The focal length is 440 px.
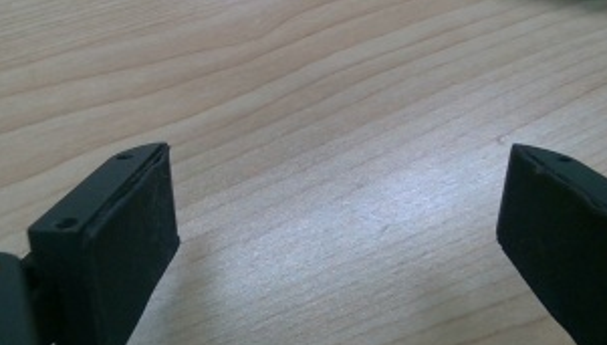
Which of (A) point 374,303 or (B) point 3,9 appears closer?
(A) point 374,303

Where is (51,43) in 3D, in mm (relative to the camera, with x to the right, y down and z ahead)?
(-85, -43, 147)

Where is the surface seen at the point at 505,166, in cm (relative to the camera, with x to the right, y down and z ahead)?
(6.2, -0.2, 13.2)

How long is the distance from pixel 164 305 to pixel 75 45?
9.5 centimetres

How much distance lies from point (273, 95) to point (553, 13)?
114 millimetres

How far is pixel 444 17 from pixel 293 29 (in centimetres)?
5.7

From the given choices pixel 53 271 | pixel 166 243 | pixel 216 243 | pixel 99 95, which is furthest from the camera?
pixel 99 95

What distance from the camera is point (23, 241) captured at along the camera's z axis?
4.53 inches

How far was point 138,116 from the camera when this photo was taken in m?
0.135

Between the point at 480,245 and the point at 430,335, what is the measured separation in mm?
30

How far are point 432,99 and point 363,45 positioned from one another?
3.1 centimetres

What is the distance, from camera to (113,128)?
0.133 metres

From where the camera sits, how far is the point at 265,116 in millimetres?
137

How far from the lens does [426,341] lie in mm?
108

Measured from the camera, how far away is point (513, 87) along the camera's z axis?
147 millimetres

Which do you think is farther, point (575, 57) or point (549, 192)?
point (575, 57)

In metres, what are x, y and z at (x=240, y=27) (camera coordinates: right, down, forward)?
(-0.022, -0.051, 0.154)

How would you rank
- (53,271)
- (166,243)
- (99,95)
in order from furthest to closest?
(99,95), (166,243), (53,271)

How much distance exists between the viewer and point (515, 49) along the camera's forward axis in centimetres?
15.5

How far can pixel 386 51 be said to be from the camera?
0.152 m

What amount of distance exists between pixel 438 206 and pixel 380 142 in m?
0.026

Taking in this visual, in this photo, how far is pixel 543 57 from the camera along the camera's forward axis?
15.4cm

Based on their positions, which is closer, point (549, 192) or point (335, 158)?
point (549, 192)
